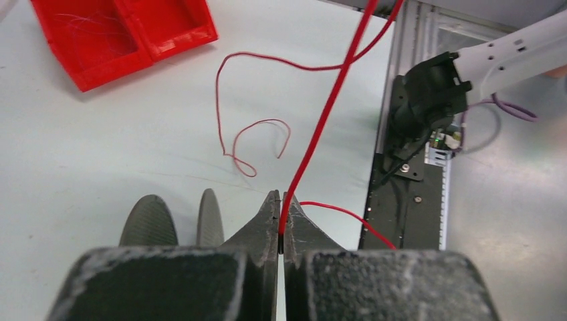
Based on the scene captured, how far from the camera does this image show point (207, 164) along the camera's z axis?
0.457 meters

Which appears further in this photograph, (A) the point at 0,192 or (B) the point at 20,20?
(B) the point at 20,20

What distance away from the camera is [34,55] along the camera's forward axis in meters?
0.498

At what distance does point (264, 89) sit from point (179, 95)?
0.147m

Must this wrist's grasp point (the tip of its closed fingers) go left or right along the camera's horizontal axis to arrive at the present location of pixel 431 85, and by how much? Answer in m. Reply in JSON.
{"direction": "right", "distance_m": 0.195}

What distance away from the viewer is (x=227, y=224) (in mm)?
428

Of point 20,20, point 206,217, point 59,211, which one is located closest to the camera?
point 206,217

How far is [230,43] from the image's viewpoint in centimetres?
54.3

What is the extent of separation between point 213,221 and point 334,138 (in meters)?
0.268

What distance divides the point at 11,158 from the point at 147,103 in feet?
0.696

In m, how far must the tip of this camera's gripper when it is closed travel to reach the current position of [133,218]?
0.186

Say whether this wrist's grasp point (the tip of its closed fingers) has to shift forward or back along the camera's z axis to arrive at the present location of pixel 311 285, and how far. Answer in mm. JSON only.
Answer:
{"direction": "back", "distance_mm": 115}

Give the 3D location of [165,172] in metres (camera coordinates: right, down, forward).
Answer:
(-0.187, 0.018, 0.447)

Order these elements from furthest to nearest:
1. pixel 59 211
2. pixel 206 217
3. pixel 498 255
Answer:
pixel 498 255 > pixel 59 211 > pixel 206 217

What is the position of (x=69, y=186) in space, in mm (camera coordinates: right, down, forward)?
(-323, 39, 427)

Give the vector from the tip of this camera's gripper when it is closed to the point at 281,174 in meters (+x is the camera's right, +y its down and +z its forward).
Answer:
(-0.005, 0.003, 0.313)

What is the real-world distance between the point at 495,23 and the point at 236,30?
1.799ft

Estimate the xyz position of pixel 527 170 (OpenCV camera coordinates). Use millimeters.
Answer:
(427, 17, 502)

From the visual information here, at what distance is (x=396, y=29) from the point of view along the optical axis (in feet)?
1.938

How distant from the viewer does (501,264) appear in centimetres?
44.1

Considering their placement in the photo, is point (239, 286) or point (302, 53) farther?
point (302, 53)

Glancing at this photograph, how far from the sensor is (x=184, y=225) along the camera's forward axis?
423 mm

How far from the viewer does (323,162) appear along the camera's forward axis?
0.476 meters

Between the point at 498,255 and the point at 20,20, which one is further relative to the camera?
the point at 20,20

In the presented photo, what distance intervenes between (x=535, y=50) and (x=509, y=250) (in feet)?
0.993

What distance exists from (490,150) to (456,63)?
0.230 metres

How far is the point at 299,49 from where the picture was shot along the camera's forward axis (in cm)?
55.2
